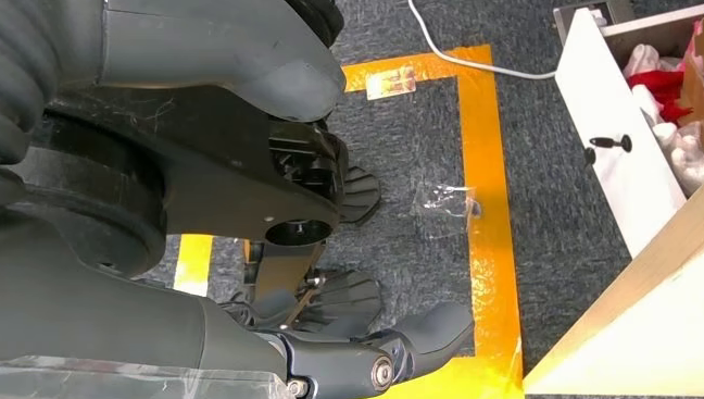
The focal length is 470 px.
Who's farther from the camera here, pixel (x=688, y=172) or pixel (x=478, y=146)? Answer in JSON. -> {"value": "pixel (x=478, y=146)"}
Pixel (x=532, y=156) or pixel (x=424, y=60), which one's closer? Answer in JSON. -> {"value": "pixel (x=532, y=156)"}
Please estimate how far pixel (x=424, y=60) lies from pixel (x=321, y=191). (Unit: meters) Answer in JSON. -> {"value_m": 0.655}
Please report the distance between the lens and pixel (x=643, y=173). (Unit: meters) Answer in JSON. -> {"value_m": 0.585}
How much extra distance from the camera does pixel (x=380, y=141) have compared with pixel (x=321, y=191)? (Unit: meters) Answer in JSON. -> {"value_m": 0.518}
Quick check: how far is pixel (x=478, y=146) from pixel (x=688, y=172)? (Unit: meters) Answer in JSON. -> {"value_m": 0.303}
